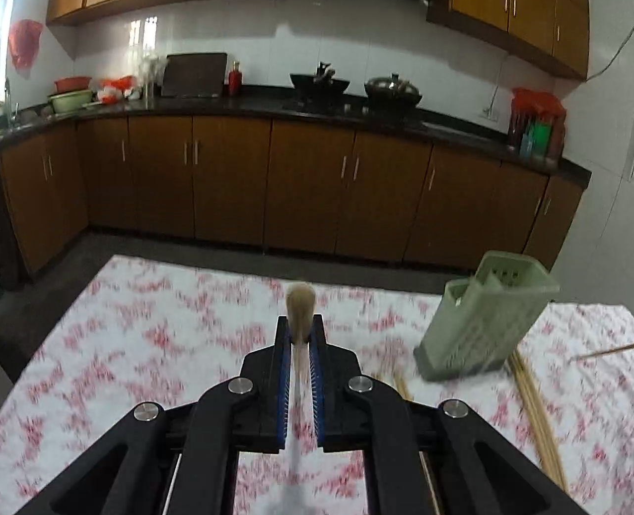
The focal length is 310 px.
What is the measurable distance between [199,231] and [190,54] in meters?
1.14

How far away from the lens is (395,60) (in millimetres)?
1568

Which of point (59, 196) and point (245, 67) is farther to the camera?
point (245, 67)

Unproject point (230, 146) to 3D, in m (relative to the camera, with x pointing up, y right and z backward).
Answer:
(0.519, -0.399, -1.322)

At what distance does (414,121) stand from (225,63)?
3.906 ft

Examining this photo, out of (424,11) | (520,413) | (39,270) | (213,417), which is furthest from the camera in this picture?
(424,11)

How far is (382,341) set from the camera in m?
0.37

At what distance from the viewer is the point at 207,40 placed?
1486 millimetres

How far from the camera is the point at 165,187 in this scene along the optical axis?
4.655 feet

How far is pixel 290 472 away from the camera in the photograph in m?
0.22

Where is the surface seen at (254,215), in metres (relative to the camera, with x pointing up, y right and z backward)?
(0.211, -0.311, -1.513)

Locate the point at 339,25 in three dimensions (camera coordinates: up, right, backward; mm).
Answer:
(1398, 160, -1459)

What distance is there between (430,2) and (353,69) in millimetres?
708

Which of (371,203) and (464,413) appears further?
(371,203)

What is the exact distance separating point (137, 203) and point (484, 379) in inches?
67.39

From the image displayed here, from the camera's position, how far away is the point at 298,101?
152.5 cm

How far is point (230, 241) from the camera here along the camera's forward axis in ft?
5.24

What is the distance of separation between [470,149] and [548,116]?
888mm

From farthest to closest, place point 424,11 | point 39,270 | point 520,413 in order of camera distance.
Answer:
point 424,11
point 39,270
point 520,413

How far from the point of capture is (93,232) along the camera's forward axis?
1555 millimetres

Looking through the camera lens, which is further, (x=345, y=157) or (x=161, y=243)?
(x=161, y=243)

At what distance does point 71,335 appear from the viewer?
0.915ft

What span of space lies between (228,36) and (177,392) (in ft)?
6.50
